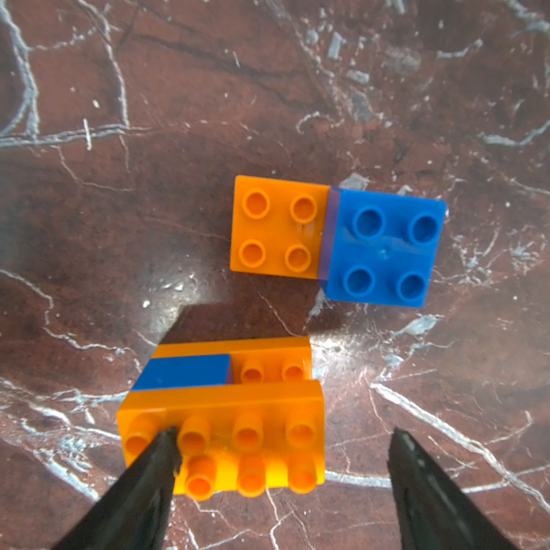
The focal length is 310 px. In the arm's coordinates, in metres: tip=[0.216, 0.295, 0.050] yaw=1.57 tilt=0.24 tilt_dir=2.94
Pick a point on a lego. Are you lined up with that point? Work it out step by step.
Lego: at (278, 209)
Going straight down, the gripper lands at: (283, 443)
Offset right in the image ≈ -0.001 m
Offset up in the image ≈ 0.066 m
Image right, in the arm's axes = (cos(yaw), sin(yaw)) = (cos(1.57), sin(1.57)) = (0.001, 1.000)
Image up, in the arm's axes = (-sin(yaw), cos(yaw)) = (-1.000, 0.001)
Move = offset right * image right + offset up * image up = -0.001 * (0.001, 1.000) + 0.066 * (-1.000, 0.001) = (-0.066, -0.001) m
Goal = tip + move = (0.216, 0.295) + (-0.066, -0.001) = (0.150, 0.294) m
Distance to move = sqrt((-0.066)^2 + (-0.001)^2) = 0.066 m
Lined up (within 0.02 m)? 0.066 >= 0.02, so no
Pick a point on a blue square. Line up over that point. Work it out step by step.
Blue square: at (382, 239)
Going straight down, the gripper lands at: (283, 443)
Offset right in the image ≈ 0.030 m
Offset up in the image ≈ 0.059 m
Image right, in the arm's axes = (cos(yaw), sin(yaw)) = (cos(1.57), sin(1.57)) = (0.001, 1.000)
Image up, in the arm's axes = (-sin(yaw), cos(yaw)) = (-1.000, 0.001)
Move = offset right * image right + offset up * image up = 0.030 * (0.001, 1.000) + 0.059 * (-1.000, 0.001) = (-0.059, 0.030) m
Goal = tip + move = (0.216, 0.295) + (-0.059, 0.030) = (0.157, 0.325) m
Distance to move = sqrt((-0.059)^2 + 0.030^2) = 0.066 m
Lined up before the move (within 0.02 m)? 0.066 >= 0.02, so no
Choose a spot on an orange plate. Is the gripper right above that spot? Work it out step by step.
Orange plate: at (266, 360)
Going straight down, the gripper lands at: (283, 443)
Offset right in the image ≈ -0.005 m
Offset up in the image ≈ 0.012 m
Image right, in the arm's axes = (cos(yaw), sin(yaw)) = (cos(1.57), sin(1.57)) = (0.001, 1.000)
Image up, in the arm's axes = (-sin(yaw), cos(yaw)) = (-1.000, 0.001)
Move = offset right * image right + offset up * image up = -0.005 * (0.001, 1.000) + 0.012 * (-1.000, 0.001) = (-0.012, -0.005) m
Goal = tip + move = (0.216, 0.295) + (-0.012, -0.005) = (0.204, 0.290) m
Distance to move = sqrt((-0.012)^2 + (-0.005)^2) = 0.013 m
Lined up (within 0.02 m)? 0.013 < 0.02, so yes
